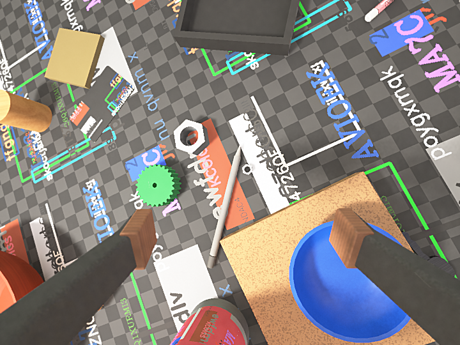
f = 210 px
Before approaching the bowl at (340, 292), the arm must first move 3.3 inches to the right and 3.2 inches down.
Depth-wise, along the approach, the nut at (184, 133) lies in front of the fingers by 5.0 inches.
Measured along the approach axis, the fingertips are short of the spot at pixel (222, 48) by 6.6 inches.
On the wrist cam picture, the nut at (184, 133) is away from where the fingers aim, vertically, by 1.0 inches up.
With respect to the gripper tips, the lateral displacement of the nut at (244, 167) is 0.3 inches to the right.
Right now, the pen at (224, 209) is 3.6 inches from the gripper tips.
